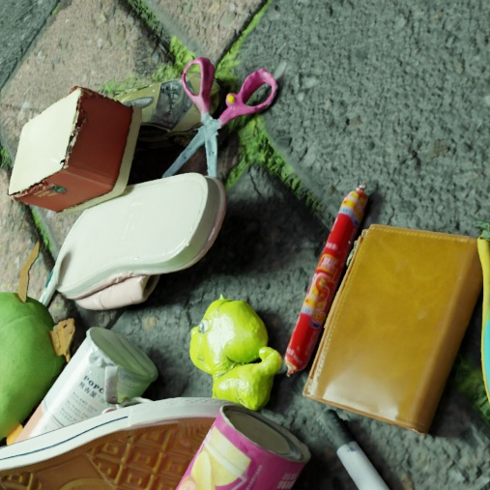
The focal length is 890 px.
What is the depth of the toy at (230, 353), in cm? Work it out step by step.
Opposite edges: (207, 308), (265, 405)
Physical span across the line of sight ≈ 8.9 cm
Span in pixels = √((265 − 207)² + (405 − 308)²) = 113 px
Depth = focal length × physical span / span in pixels = 890 × 8.9 / 113 = 70.1 cm
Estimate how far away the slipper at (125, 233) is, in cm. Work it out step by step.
Opposite edges: (48, 293), (214, 178)
Physical span across the line of sight ≈ 18.2 cm
Span in pixels = √((214 − 48)² + (293 − 178)²) = 202 px
Depth = focal length × physical span / span in pixels = 890 × 18.2 / 202 = 80.2 cm
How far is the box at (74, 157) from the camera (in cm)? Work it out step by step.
Opposite edges: (87, 88), (57, 212)
Physical span across the line of sight ≈ 12.2 cm
Span in pixels = √((87 − 57)² + (212 − 88)²) = 128 px
Depth = focal length × physical span / span in pixels = 890 × 12.2 / 128 = 84.8 cm
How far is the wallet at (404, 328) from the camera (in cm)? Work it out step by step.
Opposite edges: (430, 230), (368, 417)
Physical span across the line of sight ≈ 13.3 cm
Span in pixels = √((430 − 368)² + (417 − 230)²) = 197 px
Depth = focal length × physical span / span in pixels = 890 × 13.3 / 197 = 60.1 cm
